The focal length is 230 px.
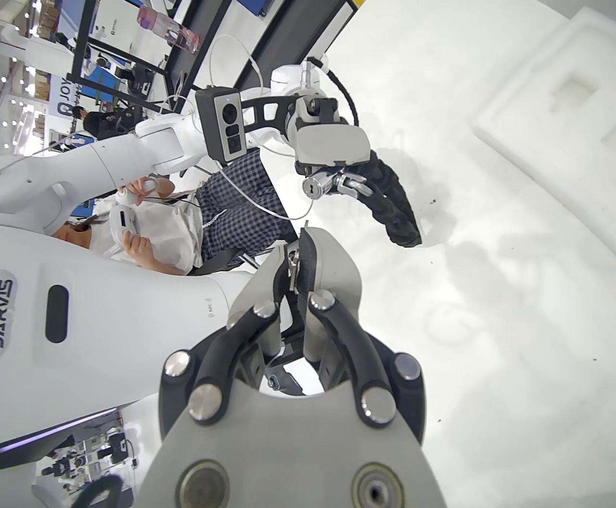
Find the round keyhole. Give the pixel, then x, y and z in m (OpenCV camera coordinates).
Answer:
(310, 189), at (0.009, -0.042, 0.181)

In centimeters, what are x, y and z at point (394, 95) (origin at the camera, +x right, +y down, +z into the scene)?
(19.5, -30.0, 44.8)

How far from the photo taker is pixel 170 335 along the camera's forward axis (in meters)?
0.367

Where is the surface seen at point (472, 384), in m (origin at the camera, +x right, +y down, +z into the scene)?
(0.281, 0.228, 0.342)

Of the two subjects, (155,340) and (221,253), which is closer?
(155,340)

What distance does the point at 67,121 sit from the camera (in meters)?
3.372

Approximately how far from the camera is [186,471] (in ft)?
0.153

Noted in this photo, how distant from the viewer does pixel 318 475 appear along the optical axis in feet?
0.150

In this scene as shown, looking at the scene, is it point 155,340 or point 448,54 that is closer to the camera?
point 155,340

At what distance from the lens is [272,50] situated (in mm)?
1091

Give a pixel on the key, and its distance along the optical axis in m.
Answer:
[292,270], 0.114 m

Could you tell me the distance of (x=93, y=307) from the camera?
0.281 m

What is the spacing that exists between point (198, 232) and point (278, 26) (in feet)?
3.554

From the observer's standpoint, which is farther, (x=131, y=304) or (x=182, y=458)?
(x=131, y=304)

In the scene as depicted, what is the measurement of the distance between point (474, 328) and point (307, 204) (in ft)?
1.402

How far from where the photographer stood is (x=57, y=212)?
0.331m

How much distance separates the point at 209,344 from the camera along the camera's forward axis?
8.0cm

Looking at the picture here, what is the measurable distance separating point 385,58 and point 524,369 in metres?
0.620

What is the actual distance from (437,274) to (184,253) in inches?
33.82
